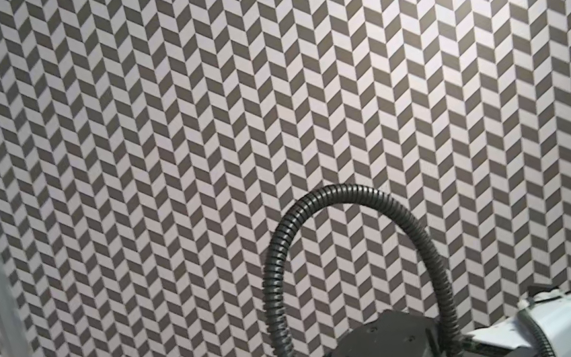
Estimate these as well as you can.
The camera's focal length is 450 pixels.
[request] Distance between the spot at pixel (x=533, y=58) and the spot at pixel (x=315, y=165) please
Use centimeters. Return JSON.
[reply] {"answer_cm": 31.7}
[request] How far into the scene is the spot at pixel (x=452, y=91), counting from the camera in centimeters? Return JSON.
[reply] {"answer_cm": 63.9}
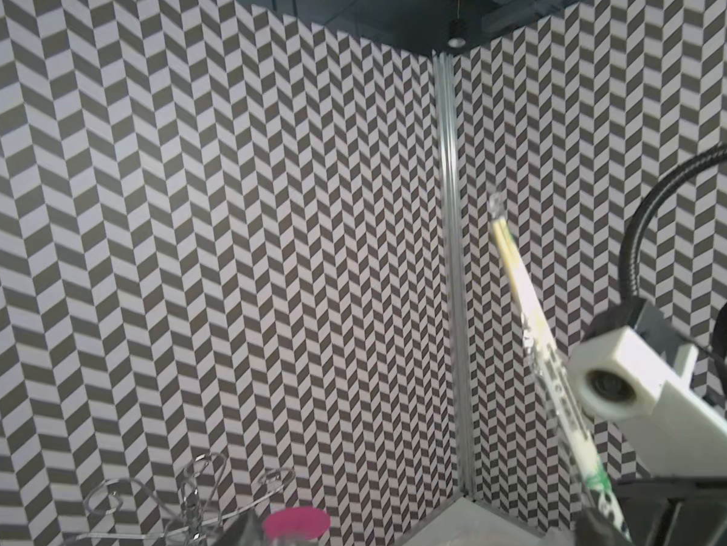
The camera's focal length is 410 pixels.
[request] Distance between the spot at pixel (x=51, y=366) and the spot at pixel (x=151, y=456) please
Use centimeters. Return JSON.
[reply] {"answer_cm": 16.3}
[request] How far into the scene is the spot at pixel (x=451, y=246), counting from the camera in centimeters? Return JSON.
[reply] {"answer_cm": 85.0}
